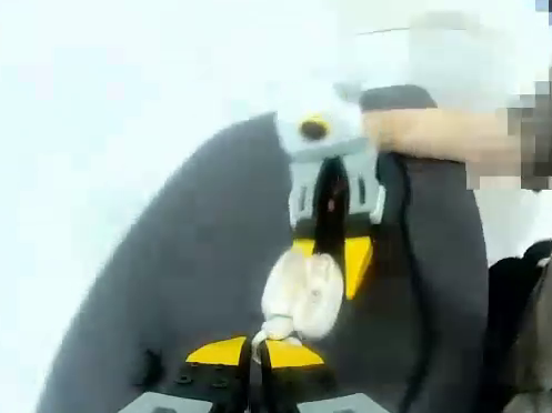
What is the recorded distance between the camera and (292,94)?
19.1 cm

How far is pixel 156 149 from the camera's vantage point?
624 millimetres

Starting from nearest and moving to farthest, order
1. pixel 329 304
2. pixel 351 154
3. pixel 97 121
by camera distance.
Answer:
pixel 329 304 → pixel 351 154 → pixel 97 121

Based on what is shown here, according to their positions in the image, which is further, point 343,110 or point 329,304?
point 343,110

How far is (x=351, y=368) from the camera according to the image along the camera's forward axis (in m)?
0.133

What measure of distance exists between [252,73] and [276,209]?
52.4 centimetres

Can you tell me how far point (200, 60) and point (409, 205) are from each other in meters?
0.740

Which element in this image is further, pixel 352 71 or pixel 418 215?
pixel 352 71

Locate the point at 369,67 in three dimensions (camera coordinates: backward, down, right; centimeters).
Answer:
(-50.0, -36.7, 24.7)

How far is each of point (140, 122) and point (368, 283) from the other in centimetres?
69.0

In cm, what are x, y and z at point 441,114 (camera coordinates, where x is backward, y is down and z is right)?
(-22.2, -11.9, 20.6)

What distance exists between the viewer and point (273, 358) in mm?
83

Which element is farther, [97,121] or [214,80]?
[214,80]

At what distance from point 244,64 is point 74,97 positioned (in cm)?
49.9

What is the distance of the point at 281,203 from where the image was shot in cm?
31.8

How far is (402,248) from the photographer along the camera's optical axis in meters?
0.189

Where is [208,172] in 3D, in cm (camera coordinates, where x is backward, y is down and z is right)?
(-54.6, -8.4, -16.1)

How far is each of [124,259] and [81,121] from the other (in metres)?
0.388

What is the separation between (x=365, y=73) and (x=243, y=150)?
0.386m

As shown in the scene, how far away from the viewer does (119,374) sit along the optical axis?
0.198m

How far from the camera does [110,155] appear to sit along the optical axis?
0.506m

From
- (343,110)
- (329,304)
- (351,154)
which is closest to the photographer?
(329,304)

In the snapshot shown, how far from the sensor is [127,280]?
0.359 m
